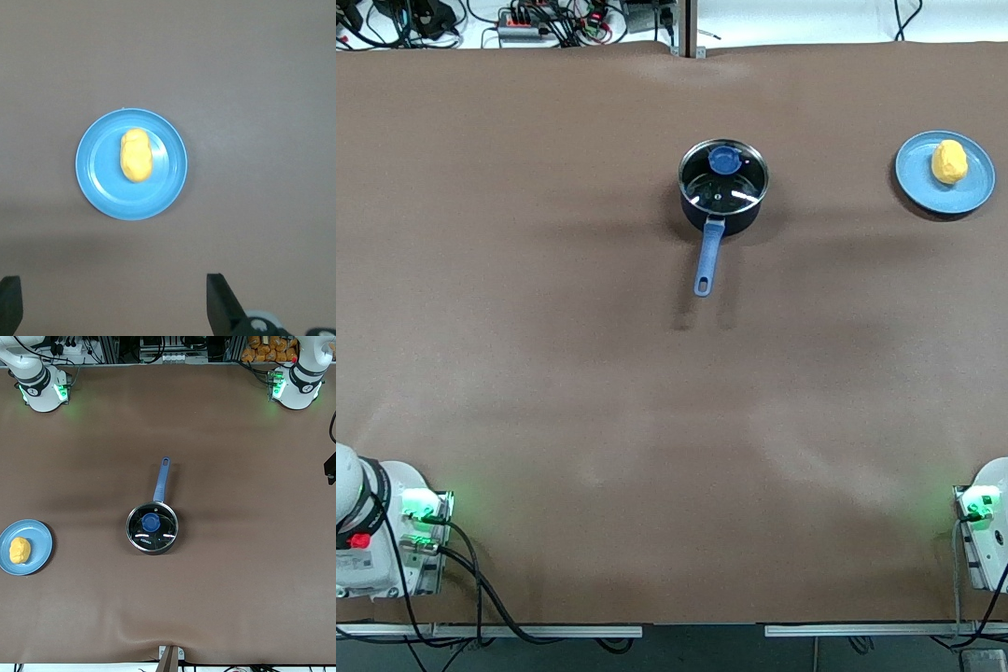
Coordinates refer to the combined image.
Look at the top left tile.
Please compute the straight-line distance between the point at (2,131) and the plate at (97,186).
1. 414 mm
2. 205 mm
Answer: 2
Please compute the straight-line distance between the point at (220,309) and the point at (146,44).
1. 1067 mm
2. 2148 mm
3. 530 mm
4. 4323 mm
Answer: 3
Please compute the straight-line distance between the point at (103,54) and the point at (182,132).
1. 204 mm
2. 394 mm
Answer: 1
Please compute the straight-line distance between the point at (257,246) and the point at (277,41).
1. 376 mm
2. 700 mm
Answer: 1
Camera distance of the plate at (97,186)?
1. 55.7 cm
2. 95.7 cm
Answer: 1
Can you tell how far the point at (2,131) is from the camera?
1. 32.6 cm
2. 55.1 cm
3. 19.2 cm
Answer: 2
